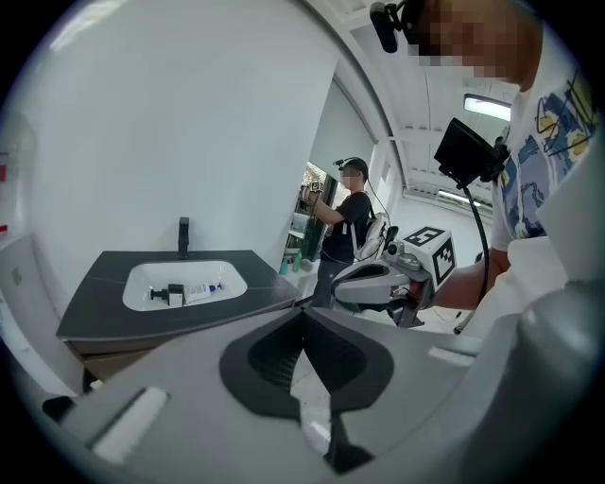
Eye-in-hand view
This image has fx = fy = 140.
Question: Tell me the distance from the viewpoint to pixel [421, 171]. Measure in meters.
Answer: 2.770m

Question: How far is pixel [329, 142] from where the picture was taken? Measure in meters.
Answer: 1.327m

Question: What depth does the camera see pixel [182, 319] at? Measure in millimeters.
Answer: 280mm

